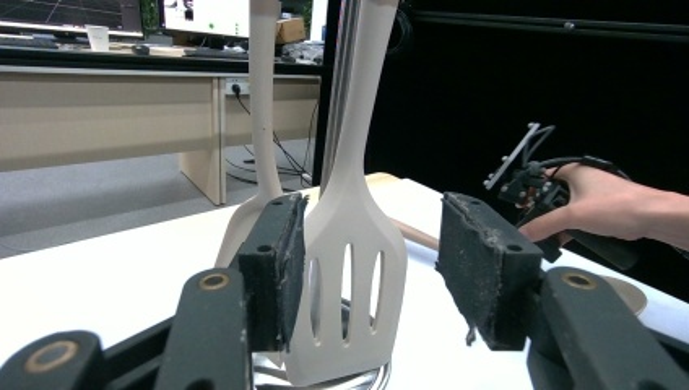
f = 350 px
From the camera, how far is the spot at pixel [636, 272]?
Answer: 1014 millimetres, roughly.
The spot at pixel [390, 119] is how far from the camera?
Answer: Its depth is about 1490 millimetres.
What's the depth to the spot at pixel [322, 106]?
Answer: 1473 millimetres from the camera.
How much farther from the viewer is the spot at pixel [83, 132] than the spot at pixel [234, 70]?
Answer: Something like 181 millimetres.
